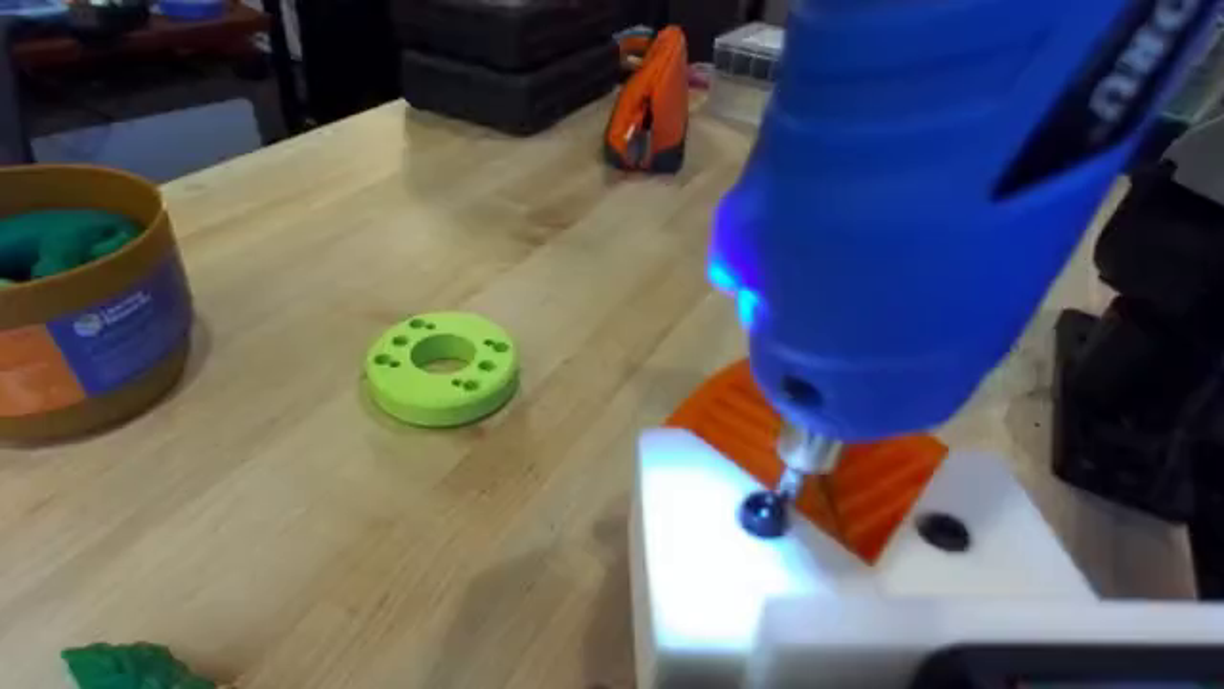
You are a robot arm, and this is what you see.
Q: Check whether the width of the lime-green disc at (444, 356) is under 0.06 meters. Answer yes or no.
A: no
